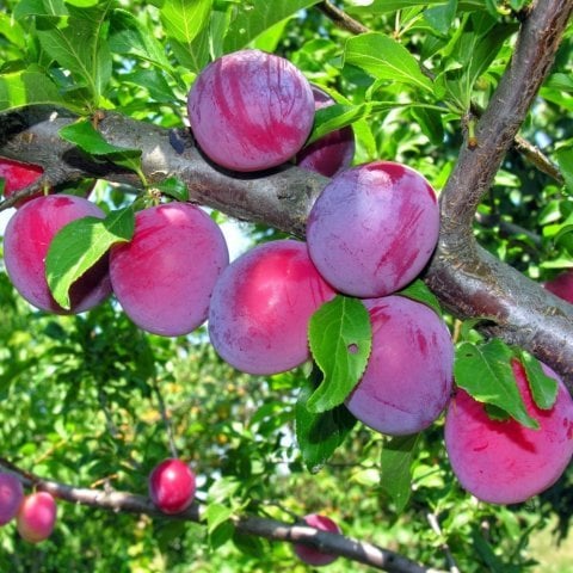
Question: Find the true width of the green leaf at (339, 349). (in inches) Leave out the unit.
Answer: 0.9

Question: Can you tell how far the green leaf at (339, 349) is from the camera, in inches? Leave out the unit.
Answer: 16.3

